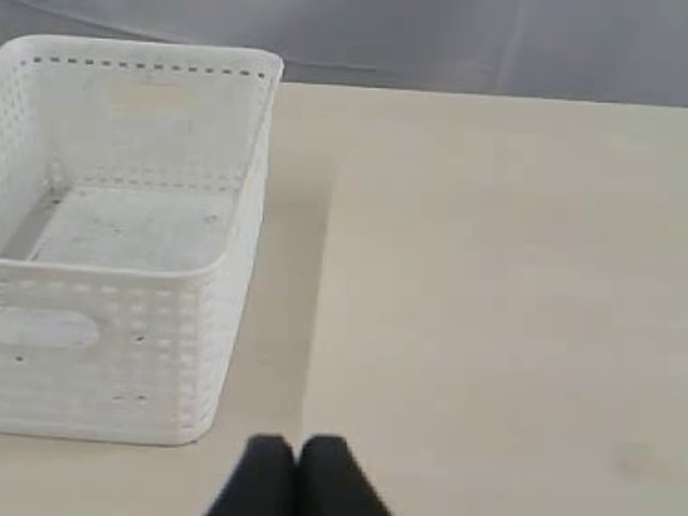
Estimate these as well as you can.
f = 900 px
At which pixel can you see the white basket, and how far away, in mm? x=81, y=239, 474 mm
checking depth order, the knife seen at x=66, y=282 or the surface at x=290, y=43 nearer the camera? No knife visible.
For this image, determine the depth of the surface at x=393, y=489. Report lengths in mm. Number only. 352
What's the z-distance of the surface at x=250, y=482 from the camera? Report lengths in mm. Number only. 100
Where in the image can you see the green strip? Not in the image.
